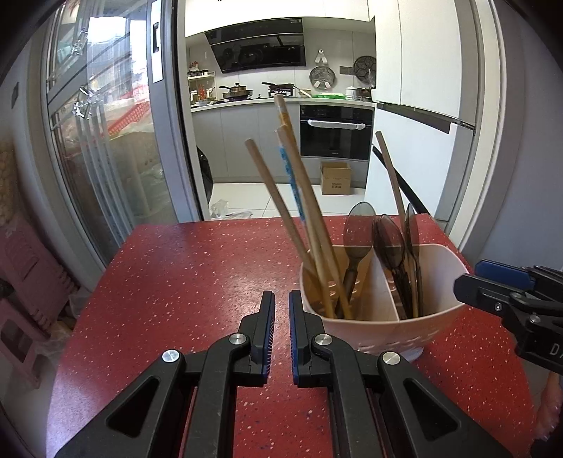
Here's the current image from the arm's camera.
The spot at pixel <306, 81> is it farther from camera than the spot at pixel <135, 179>?
Answer:
Yes.
From the viewpoint of this shot, is the spot at pixel <240, 170> under 0.95 m away?
Answer:
No.
Compute the depth of the spot at pixel <352, 195> in camera coordinates. Answer in metres.
Answer:
That's 1.69 m.
The spot at pixel <239, 140> — depth, in metres?
Answer:
About 1.69 m.
Need depth of the spot at pixel <155, 351> from the camera. Answer in metres.
Answer:
Looks like 0.22 m.
Kindly provide the distance between the spot at pixel <135, 179> and the spot at pixel <306, 81>. Answer in metres.
Answer:
About 1.89 m, straight-line.
Give the depth of the spot at pixel <217, 155> relative to the camera. Answer in metres.
Answer:
Roughly 1.80 m.
